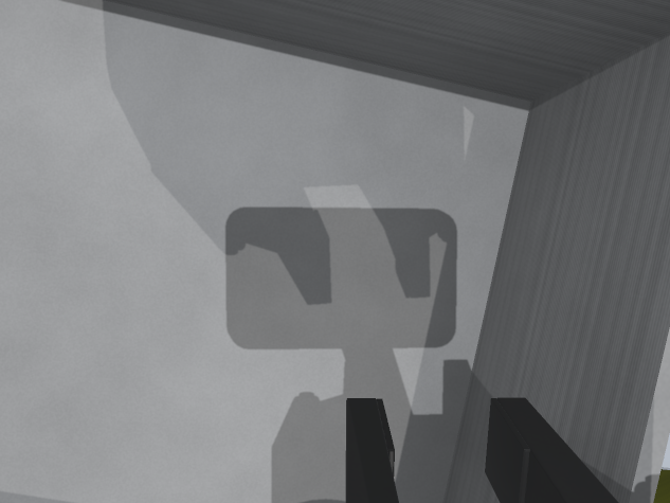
Along the approach direction, how far is the bin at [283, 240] past the fingertips?
A: 3 inches B: 5 inches C: 2 inches D: 9 inches
C
What up/down adjustment of the end effector, in its own frame, centers it on the spot at [330, 185]?
A: down 2 inches B: up 2 inches
B
Should the gripper go up or down in the onboard camera view so it's aimed squarely at the bin?
A: down B: up
B
How much higher or lower than the tool line is the spot at [186, 117], as seen by the wrist camera?
A: up 3 inches B: down 3 inches
A
Which way must you shift to be aligned with the bin: left or right?
A: left B: right
A
In gripper-forward terms, how far away is the spot at [330, 185] from the tips?
A: 5 inches B: 2 inches
B
